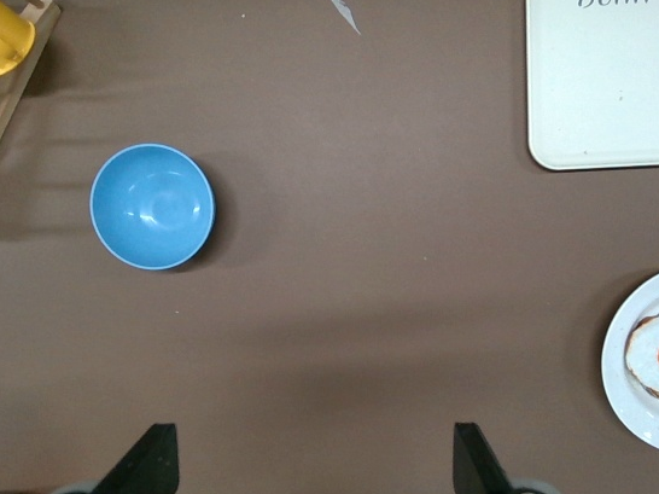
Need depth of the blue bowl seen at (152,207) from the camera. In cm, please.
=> 54.9 centimetres from the camera.
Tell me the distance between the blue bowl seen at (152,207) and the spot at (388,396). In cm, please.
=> They're about 35.6 centimetres apart.
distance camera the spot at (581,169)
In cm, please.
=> The depth is 52.4 centimetres.
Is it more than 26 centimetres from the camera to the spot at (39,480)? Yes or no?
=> Yes.
